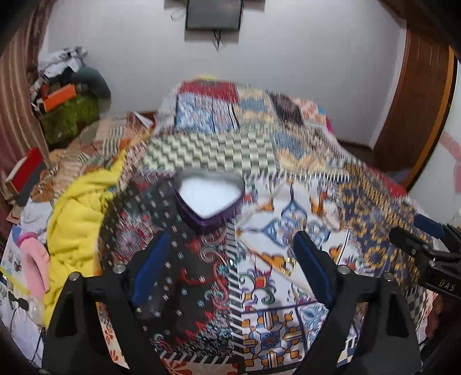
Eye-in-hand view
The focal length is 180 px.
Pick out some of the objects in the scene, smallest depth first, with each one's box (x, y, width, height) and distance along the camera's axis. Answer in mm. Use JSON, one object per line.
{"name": "patchwork bedspread", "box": [98, 80, 335, 295], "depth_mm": 148}
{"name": "gold ring", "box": [281, 257, 16, 18], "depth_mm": 196}
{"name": "purple heart-shaped box", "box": [174, 168, 71, 65], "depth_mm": 231}

